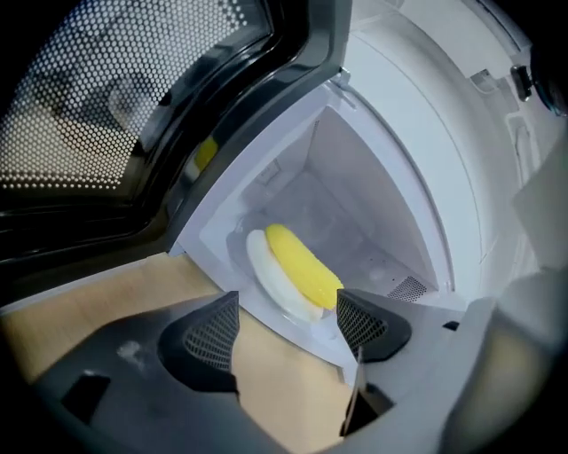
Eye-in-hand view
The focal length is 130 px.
the spot at pixel (x=385, y=122) depth from viewpoint	83 mm.
true distance the spot at pixel (x=312, y=230) to the spot at pixel (x=353, y=123)	302 mm.
the spot at pixel (x=353, y=123) vs the spot at pixel (x=312, y=230) farther	The spot at pixel (x=312, y=230).
camera range to the spot at pixel (x=289, y=187)	350 mm.
